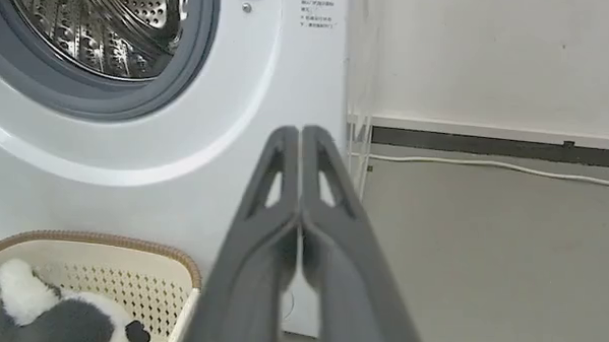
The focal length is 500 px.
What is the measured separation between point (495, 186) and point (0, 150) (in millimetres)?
844

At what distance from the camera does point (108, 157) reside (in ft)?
1.97

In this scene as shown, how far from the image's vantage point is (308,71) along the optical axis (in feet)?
1.51

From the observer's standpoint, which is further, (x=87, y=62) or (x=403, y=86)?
(x=403, y=86)

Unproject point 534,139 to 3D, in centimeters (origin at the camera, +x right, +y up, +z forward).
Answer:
(45.9, 6.6, 101.8)

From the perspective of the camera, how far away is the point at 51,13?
633 millimetres

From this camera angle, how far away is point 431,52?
3.175 ft

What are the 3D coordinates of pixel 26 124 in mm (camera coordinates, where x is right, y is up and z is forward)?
(-346, 58, 602)

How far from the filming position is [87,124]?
1.908 feet

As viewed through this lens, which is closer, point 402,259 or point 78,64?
point 78,64

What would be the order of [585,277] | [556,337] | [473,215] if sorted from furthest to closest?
1. [473,215]
2. [585,277]
3. [556,337]

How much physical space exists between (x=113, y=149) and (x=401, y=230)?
0.51 metres

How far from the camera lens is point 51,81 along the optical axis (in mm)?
582

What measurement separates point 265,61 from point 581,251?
65.3 centimetres

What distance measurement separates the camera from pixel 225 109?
1.721ft

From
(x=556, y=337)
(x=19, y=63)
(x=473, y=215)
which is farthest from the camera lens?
(x=473, y=215)

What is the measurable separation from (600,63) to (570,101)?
8.9 cm

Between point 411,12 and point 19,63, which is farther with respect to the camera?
point 411,12

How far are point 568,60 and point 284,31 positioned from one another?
0.70 m

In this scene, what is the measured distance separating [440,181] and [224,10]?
0.67m

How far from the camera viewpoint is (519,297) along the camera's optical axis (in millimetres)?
772

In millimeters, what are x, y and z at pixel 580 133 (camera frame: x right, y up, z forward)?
(542, 77, 1000)

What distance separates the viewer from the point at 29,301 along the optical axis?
590 millimetres
